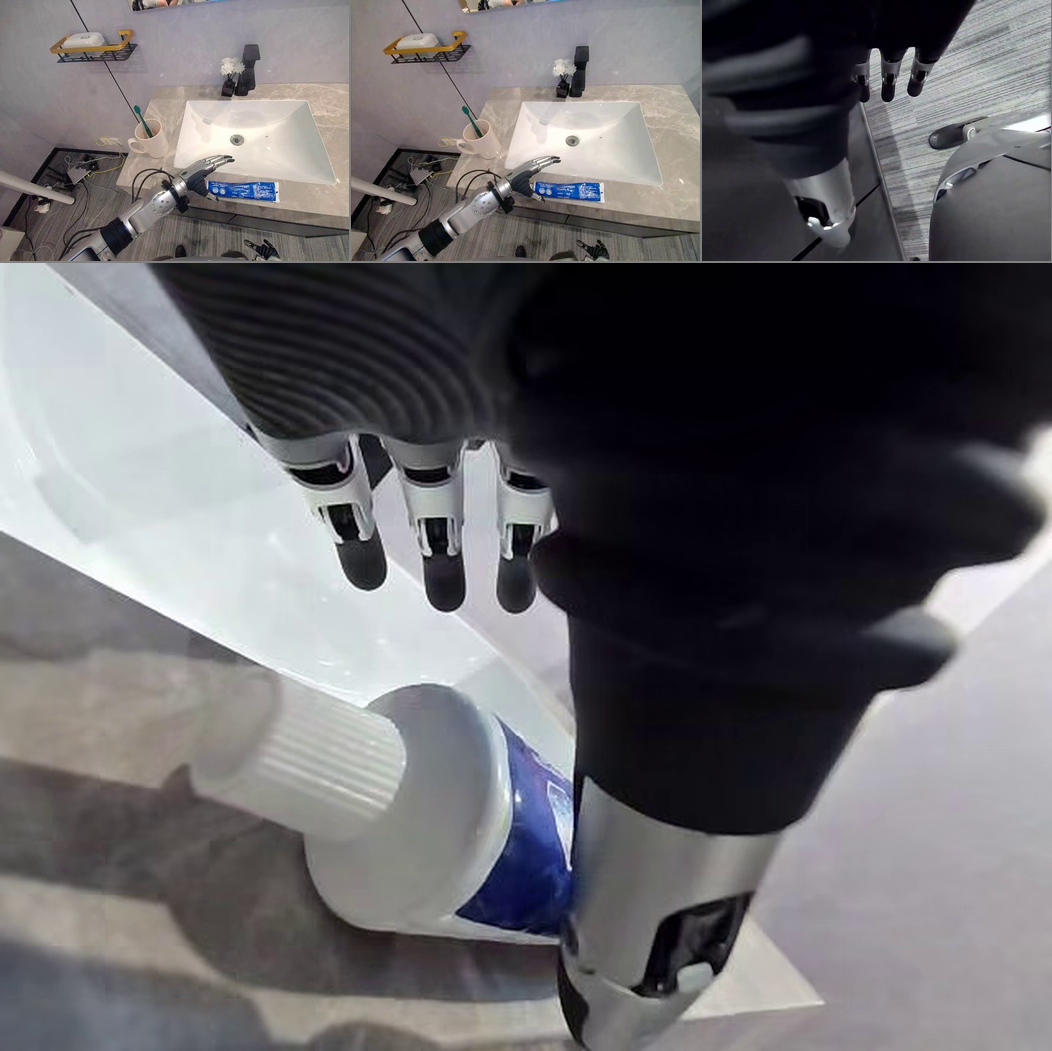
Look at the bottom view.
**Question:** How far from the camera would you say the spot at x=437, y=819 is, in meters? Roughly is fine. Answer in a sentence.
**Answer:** From the viewpoint of this photo, the spot at x=437, y=819 is 0.07 m away.

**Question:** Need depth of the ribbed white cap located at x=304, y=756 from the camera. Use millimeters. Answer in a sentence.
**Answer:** The ribbed white cap located at x=304, y=756 has a depth from the camera of 63 mm.

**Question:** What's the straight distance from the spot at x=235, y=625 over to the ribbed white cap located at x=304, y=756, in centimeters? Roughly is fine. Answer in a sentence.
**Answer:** distance from the spot at x=235, y=625 to the ribbed white cap located at x=304, y=756 is roughly 34 cm

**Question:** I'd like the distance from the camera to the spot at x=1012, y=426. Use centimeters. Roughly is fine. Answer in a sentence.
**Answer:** Along the camera's viewing axis, the spot at x=1012, y=426 is 4 cm out.

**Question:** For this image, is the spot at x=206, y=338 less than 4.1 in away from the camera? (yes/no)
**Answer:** yes

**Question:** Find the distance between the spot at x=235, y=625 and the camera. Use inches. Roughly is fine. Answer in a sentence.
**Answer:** The spot at x=235, y=625 lies at roughly 14 in from the camera.

